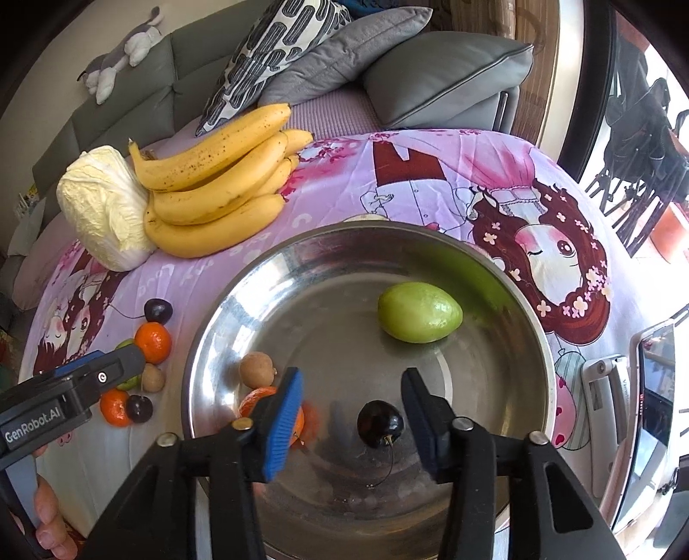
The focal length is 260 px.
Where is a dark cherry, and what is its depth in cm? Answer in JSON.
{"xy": [379, 422], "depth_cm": 13.5}
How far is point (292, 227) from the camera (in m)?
0.250
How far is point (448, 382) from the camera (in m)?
0.161
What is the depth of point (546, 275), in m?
0.180
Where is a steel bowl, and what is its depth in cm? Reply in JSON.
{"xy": [302, 304], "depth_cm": 20.3}
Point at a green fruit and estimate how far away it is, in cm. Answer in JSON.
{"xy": [414, 312], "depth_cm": 15.3}
